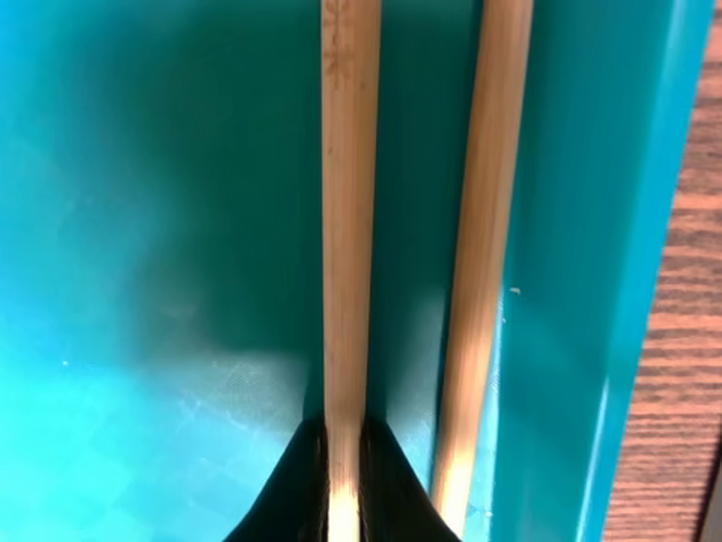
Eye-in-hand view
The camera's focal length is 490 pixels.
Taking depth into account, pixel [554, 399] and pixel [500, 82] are 51 millimeters apart.
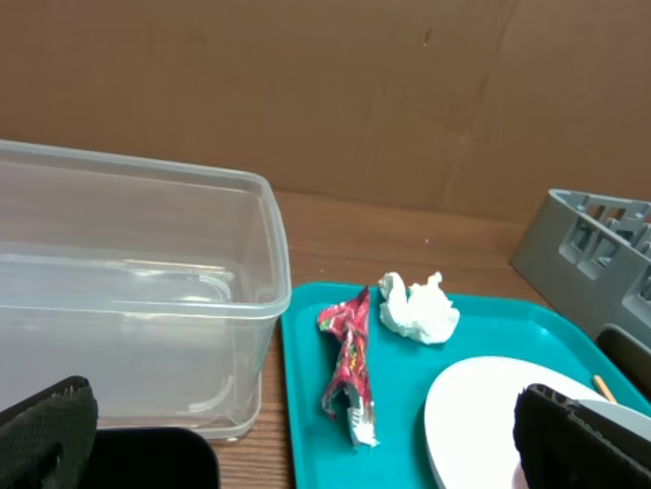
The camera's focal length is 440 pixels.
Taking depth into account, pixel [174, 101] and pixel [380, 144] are 278 millimeters apart.
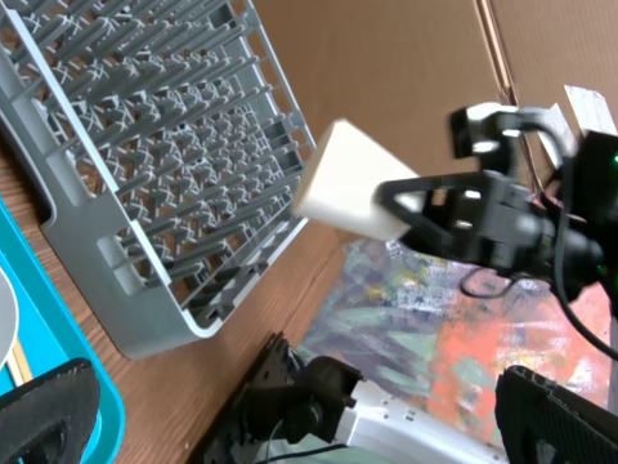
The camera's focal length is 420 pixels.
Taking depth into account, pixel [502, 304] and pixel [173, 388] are 760 millimeters apart.
